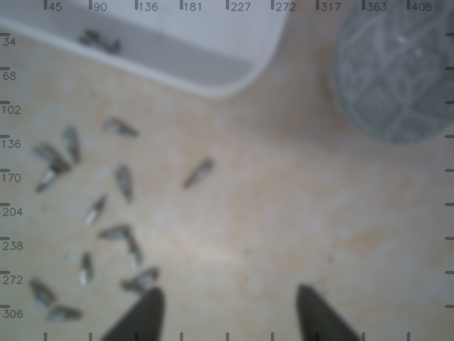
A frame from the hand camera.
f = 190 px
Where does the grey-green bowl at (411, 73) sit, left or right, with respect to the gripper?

right

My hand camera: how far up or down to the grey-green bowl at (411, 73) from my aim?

up by 3.6 inches

